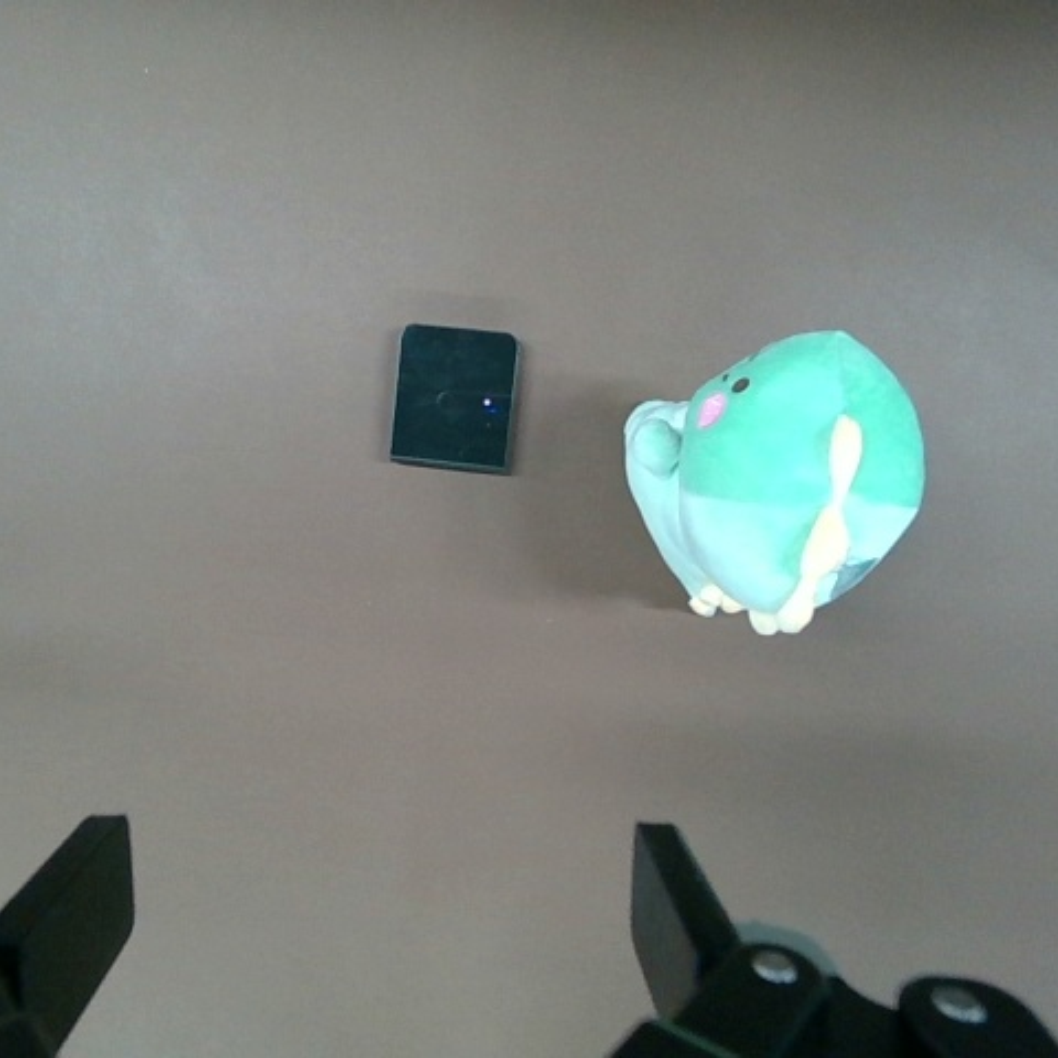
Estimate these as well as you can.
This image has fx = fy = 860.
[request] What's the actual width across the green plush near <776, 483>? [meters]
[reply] 0.109 m
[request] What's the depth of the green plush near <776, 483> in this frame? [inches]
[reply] 14.0 in
